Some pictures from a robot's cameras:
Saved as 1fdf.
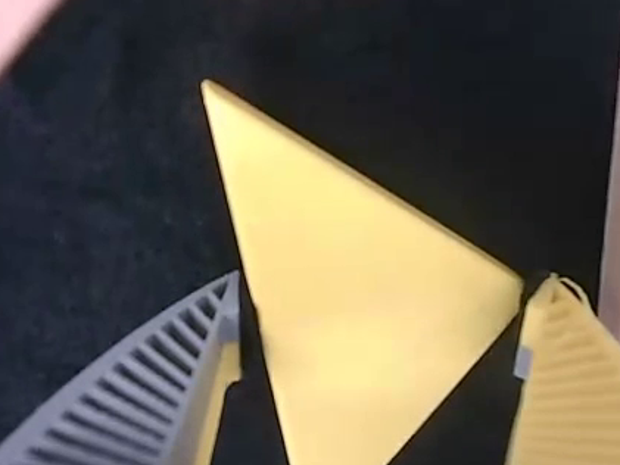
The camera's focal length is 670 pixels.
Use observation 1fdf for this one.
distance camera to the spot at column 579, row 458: 3.4 inches.
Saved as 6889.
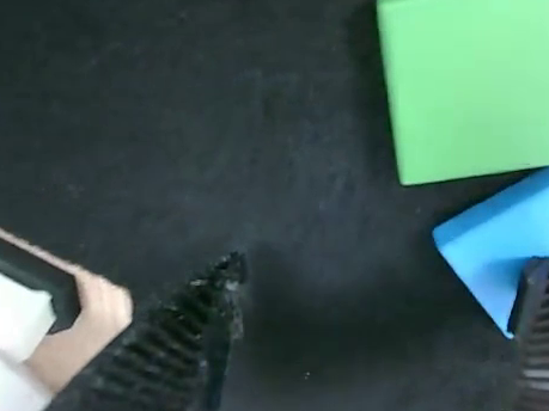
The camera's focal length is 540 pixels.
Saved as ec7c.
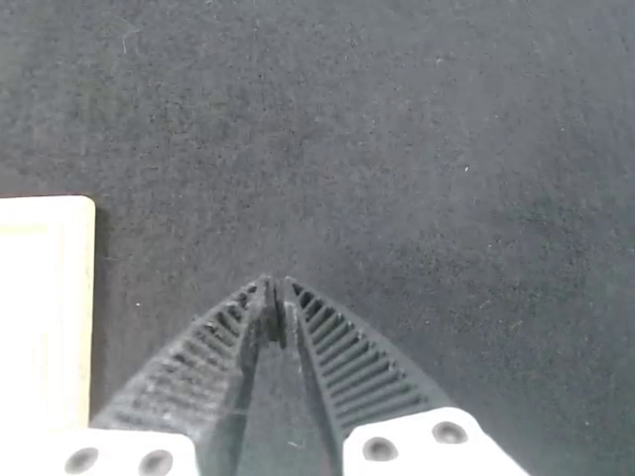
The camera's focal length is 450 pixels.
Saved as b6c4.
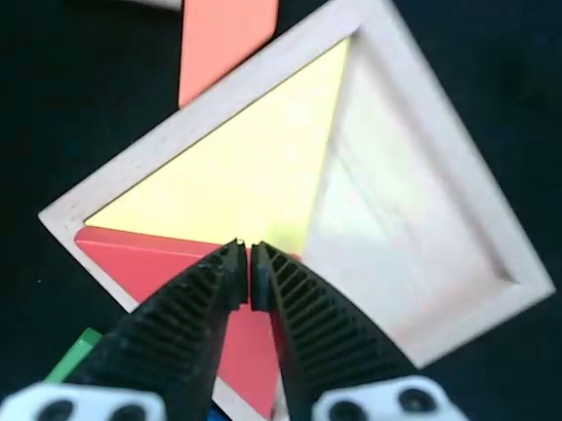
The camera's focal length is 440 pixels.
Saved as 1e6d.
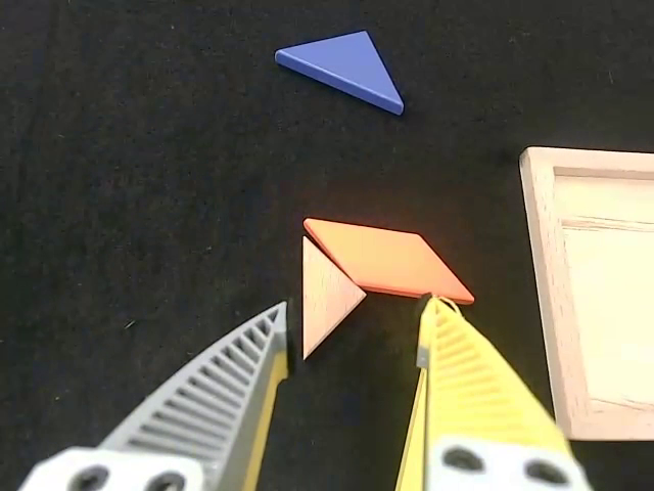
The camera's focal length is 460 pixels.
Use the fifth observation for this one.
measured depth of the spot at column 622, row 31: 9.8 inches.
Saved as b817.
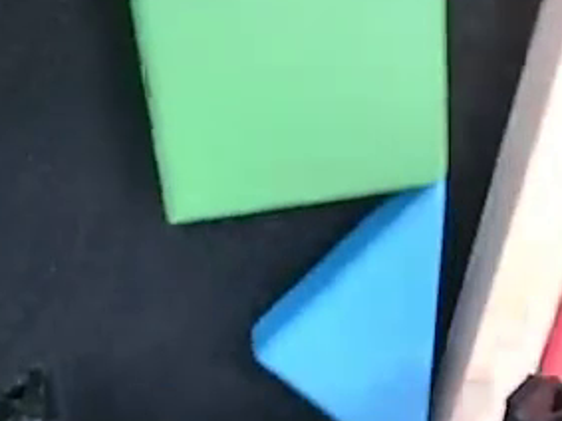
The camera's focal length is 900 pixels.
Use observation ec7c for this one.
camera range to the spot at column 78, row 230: 6.3 inches.
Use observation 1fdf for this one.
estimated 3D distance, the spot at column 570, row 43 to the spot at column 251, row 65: 2.0 inches.
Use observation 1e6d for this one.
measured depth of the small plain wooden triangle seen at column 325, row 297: 7.1 inches.
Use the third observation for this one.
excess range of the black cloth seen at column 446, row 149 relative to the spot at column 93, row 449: 4.1 inches.
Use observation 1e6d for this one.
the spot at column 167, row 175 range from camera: 7.9 inches.
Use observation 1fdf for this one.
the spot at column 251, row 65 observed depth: 4.2 inches.
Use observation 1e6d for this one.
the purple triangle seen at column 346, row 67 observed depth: 8.8 inches.
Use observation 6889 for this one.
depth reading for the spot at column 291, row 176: 4.7 inches.
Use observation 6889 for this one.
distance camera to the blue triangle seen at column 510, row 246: 4.6 inches.
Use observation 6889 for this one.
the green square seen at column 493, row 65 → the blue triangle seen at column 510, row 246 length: 1.7 inches.
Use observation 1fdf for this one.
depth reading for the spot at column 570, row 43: 4.2 inches.
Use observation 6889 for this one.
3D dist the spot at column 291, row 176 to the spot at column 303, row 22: 1.3 inches.
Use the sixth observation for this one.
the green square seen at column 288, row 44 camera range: 4.3 inches.
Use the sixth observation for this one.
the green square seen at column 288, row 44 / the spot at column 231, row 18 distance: 0.3 inches.
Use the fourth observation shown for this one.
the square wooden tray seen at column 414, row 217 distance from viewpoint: 6.0 inches.
